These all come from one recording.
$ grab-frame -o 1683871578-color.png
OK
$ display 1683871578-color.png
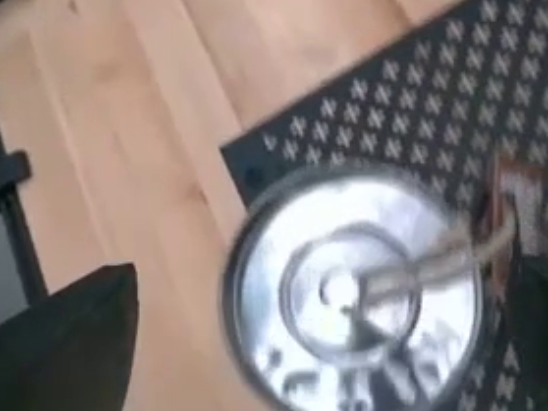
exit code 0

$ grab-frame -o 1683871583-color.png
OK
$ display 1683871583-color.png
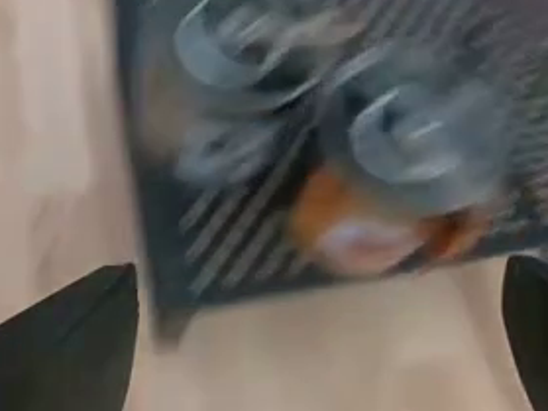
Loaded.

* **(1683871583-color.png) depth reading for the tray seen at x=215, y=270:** 0.309 meters
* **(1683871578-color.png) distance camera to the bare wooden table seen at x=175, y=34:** 0.496 meters
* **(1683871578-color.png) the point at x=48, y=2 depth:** 0.553 meters
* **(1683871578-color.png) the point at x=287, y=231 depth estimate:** 0.195 meters
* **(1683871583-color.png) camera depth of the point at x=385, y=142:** 0.254 meters
